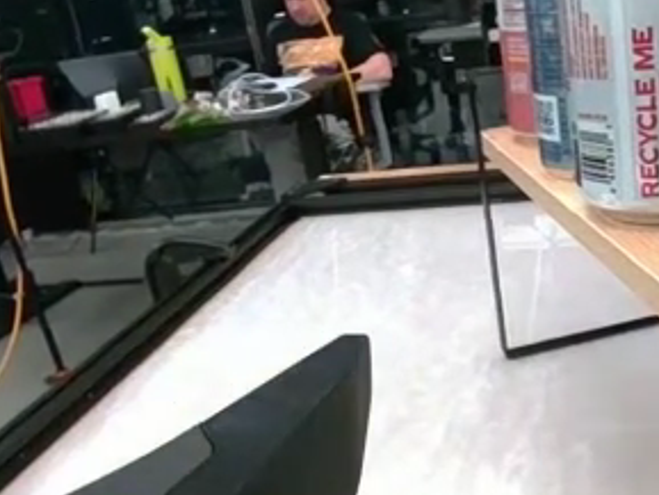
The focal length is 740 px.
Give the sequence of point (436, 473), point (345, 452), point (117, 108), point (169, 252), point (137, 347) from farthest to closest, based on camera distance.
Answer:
point (117, 108) > point (169, 252) > point (137, 347) > point (436, 473) > point (345, 452)

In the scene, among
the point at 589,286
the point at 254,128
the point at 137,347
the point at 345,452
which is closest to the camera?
the point at 345,452

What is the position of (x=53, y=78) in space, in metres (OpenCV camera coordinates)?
(-0.972, -0.613, 2.889)

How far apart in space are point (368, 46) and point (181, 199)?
1.304 meters

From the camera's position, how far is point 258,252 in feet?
2.468

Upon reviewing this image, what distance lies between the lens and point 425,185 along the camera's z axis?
0.848 m

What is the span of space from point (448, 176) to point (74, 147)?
1.857m

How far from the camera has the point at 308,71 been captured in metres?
2.993

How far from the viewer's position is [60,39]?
3640mm

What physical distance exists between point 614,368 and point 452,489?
0.136 meters

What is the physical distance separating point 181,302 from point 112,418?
0.149m

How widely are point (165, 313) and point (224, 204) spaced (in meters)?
3.145

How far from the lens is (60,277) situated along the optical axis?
3507 millimetres

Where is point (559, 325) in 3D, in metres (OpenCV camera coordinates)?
(0.159, 0.054, 0.490)

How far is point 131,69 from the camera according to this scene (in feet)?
8.828

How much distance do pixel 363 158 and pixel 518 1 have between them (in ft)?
8.438

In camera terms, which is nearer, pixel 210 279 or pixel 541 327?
pixel 541 327

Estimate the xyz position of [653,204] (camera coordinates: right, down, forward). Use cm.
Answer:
(10.5, -1.4, 22.5)

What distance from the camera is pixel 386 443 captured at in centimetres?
41.2

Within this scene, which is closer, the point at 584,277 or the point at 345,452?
the point at 345,452

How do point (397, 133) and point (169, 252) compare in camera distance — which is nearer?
point (169, 252)

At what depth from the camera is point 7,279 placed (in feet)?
10.721

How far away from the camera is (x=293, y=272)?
688 millimetres
